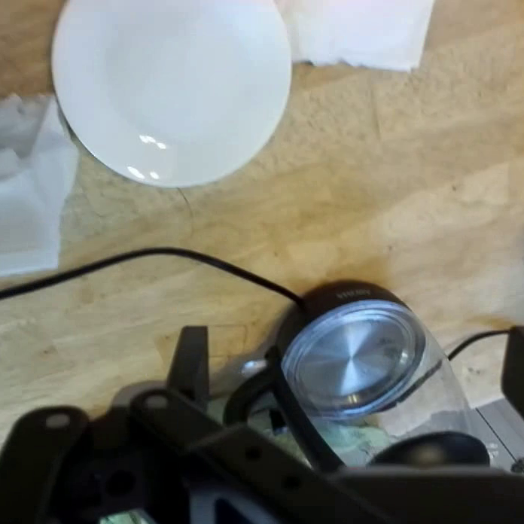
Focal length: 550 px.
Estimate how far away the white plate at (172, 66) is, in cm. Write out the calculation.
Physical size: about 17.3 cm
Opposite edges: (56, 93), (287, 93)
Apparent size = 287 - 56 = 231 px
Depth = focal length * physical size / apparent size = 550 * 17.3 / 231 = 41.2 cm
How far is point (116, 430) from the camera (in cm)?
11.3
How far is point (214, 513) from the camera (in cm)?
9.8
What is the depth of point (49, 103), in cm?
40.2
